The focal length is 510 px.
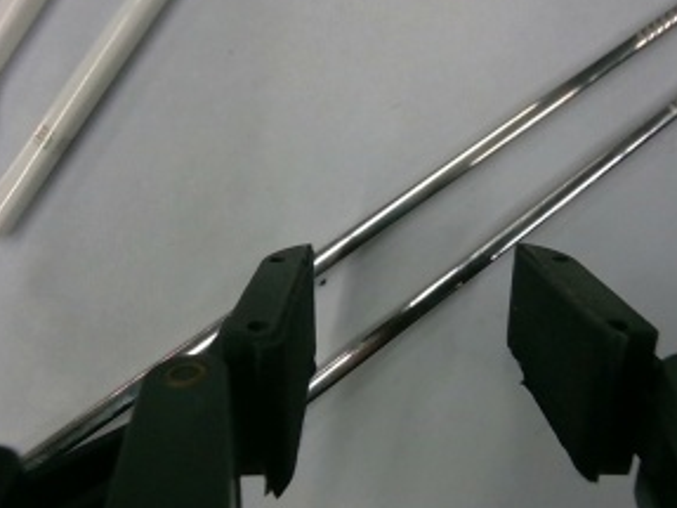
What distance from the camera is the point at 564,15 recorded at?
11.4cm

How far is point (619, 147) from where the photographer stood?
0.381ft

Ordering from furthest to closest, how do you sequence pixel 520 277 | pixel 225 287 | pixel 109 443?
pixel 225 287, pixel 520 277, pixel 109 443

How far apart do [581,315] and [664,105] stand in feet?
0.24

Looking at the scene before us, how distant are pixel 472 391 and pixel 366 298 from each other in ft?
0.12

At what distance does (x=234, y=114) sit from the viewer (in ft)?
0.42

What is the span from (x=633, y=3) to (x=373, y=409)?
0.12 metres

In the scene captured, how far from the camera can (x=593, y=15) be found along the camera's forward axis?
0.11 m

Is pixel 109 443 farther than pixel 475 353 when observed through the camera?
No

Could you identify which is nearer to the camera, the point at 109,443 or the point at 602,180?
the point at 109,443

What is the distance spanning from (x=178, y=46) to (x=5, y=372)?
0.336ft

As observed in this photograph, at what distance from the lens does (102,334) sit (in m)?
0.14

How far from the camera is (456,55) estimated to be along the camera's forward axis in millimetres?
119

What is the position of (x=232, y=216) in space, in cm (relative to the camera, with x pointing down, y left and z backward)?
(-1.0, 2.7, -13.3)

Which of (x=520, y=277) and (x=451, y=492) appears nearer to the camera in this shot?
(x=520, y=277)

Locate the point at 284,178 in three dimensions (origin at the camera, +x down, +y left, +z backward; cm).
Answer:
(-1.9, 1.3, -13.0)

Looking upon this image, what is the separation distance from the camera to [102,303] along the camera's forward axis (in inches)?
5.60

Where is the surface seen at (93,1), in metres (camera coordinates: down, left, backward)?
(-0.064, 0.061, -0.132)

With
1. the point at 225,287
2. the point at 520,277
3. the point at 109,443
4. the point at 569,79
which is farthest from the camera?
the point at 225,287

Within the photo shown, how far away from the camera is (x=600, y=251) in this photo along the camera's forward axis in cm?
12.0

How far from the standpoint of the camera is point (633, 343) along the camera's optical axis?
6.5cm

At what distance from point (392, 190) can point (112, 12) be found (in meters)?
0.08

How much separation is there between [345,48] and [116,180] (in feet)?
0.22
